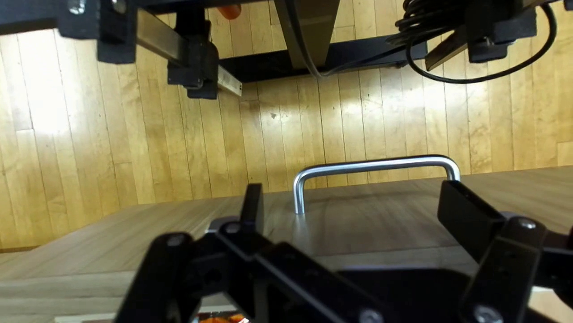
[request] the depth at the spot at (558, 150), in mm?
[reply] about 928 mm
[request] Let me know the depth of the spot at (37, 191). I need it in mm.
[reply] about 1024 mm
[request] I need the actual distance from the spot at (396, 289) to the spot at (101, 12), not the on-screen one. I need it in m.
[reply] about 0.140 m
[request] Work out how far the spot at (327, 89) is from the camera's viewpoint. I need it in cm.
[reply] about 94.6 cm
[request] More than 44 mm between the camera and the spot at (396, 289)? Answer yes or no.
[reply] yes
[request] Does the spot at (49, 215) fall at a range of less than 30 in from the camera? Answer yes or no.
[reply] no
